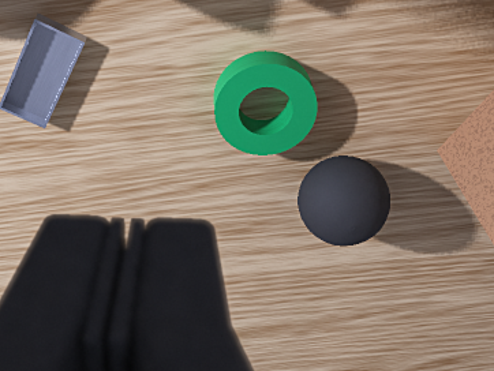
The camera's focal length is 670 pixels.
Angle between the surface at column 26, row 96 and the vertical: 90°
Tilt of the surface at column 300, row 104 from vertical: 90°
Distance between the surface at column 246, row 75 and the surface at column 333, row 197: 88 mm
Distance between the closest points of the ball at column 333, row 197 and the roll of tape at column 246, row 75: 20 mm
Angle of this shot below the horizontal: 56°
